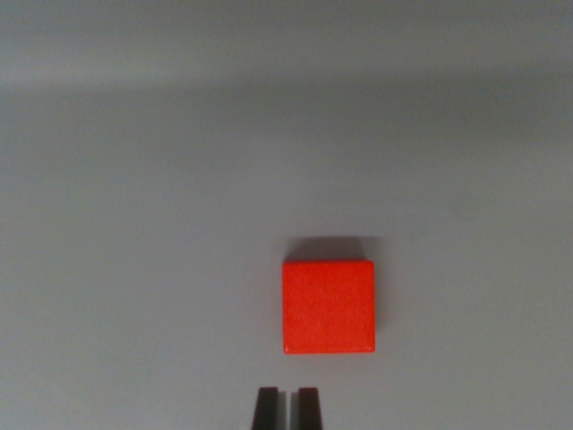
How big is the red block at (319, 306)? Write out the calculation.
True span ≈ 4.4 cm
Edge pixels: (283, 307), (375, 306)
Span in pixels = √((375 - 283)² + (307 - 306)²) = 92 px
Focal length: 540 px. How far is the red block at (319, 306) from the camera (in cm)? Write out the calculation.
Distance from the camera = focal length · true span / span in pixels = 540 · 4.4 / 92 = 25.8 cm
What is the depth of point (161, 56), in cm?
28.2
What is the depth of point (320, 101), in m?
0.284
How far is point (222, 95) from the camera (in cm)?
28.3
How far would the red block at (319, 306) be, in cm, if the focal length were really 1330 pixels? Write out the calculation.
Distance from the camera = focal length · true span / span in pixels = 1330 · 4.4 / 92 = 63.6 cm
